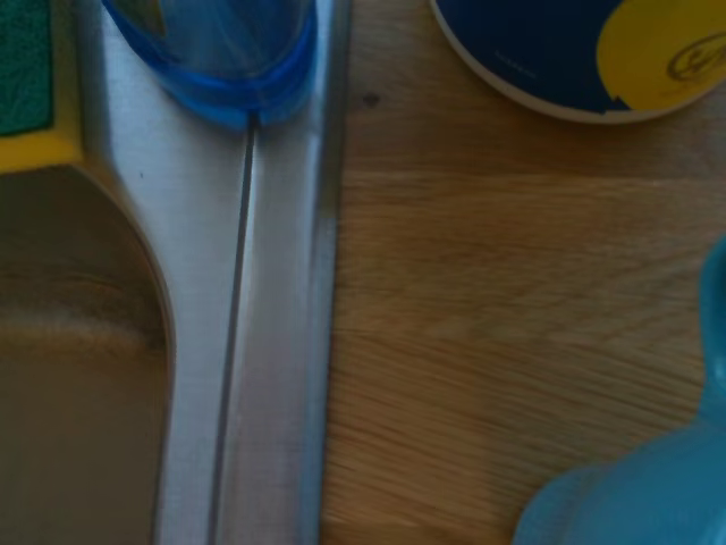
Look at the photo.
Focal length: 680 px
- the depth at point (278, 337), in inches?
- About 7.1 in.
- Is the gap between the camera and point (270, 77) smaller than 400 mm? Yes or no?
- Yes.
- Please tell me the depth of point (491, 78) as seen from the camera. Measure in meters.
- About 0.185 m.
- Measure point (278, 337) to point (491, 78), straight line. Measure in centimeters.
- About 9.0 cm.
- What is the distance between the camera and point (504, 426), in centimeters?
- About 17.8 cm.
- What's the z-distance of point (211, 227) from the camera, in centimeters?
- About 18.7 cm.
